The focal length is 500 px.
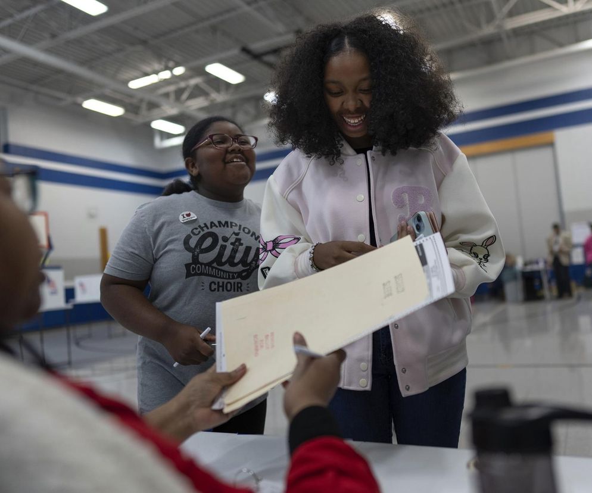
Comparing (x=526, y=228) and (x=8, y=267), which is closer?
(x=8, y=267)

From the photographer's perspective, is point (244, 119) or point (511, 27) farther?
point (244, 119)

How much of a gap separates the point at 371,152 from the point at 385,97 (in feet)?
0.43

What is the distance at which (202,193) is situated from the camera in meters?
1.82

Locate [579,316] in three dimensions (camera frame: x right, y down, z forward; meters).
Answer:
(3.78, 0.93, 6.71)

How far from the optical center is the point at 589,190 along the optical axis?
10.2m

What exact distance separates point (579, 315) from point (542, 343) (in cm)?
226

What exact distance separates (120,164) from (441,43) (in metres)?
8.08

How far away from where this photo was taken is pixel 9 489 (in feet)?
0.97

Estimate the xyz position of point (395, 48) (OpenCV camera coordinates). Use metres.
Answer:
(0.24, -0.47, 1.20)

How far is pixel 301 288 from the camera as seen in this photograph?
0.93 metres

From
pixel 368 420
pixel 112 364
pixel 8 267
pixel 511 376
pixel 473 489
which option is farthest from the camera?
pixel 112 364

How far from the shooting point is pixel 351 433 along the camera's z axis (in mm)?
1172

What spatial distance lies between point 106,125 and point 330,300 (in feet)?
42.6

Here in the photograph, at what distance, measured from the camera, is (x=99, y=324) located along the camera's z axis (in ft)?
35.9

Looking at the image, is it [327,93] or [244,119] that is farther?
[244,119]

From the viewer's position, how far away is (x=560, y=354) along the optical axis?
4.45 meters

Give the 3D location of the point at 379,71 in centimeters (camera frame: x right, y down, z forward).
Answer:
(20, -41, 119)

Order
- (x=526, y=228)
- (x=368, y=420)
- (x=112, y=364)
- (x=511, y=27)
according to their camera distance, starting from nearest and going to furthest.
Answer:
1. (x=368, y=420)
2. (x=112, y=364)
3. (x=511, y=27)
4. (x=526, y=228)

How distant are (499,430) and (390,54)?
3.17ft

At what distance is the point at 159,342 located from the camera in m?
1.54

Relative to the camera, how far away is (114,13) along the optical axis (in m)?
7.89

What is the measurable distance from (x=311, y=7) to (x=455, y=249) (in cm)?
830
